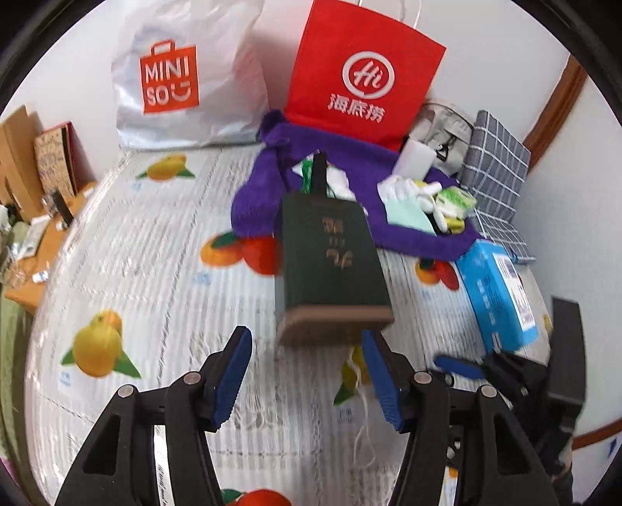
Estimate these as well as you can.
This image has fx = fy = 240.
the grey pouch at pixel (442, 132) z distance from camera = 36.5 centimetres
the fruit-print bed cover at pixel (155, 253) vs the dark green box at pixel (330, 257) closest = the dark green box
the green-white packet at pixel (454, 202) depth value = 30.3 centimetres
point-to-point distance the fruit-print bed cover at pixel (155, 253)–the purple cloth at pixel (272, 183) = 14.2 centimetres
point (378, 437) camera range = 16.2 centimetres
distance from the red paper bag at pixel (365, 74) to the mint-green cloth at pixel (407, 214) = 23.4 centimetres
